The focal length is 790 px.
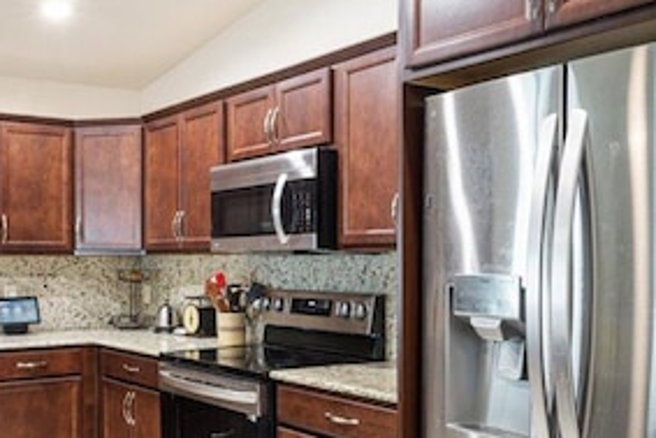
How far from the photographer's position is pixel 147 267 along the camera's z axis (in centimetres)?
506

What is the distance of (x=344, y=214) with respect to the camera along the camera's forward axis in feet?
11.0

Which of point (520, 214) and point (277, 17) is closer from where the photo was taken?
point (520, 214)

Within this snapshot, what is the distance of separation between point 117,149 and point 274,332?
1.50 metres

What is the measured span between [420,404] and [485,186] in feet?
2.14

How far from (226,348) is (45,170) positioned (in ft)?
5.37

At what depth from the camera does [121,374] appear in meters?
4.02

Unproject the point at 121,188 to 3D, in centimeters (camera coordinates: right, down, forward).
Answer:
(-121, -18, 453)

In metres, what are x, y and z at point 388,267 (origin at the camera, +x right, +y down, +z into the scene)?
(0.25, 0.22, 3.58)

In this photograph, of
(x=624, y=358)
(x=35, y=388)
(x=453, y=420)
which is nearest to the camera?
(x=624, y=358)

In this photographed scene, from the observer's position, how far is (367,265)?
3.67m

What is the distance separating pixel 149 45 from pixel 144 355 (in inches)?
72.9

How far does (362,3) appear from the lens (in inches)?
146

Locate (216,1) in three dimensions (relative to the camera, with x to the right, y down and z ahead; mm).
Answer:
(-588, -1131, 4142)

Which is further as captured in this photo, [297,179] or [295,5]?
[295,5]

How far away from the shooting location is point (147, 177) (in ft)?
14.7

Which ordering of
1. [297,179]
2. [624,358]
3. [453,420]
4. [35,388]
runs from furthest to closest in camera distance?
[35,388], [297,179], [453,420], [624,358]

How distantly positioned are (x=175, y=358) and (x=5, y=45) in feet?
6.75

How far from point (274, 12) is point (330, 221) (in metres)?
1.36

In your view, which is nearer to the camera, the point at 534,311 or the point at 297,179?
the point at 534,311

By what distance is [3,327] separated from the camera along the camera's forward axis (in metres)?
4.39

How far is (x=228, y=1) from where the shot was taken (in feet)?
13.7

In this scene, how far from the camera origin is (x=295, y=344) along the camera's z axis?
3.86m
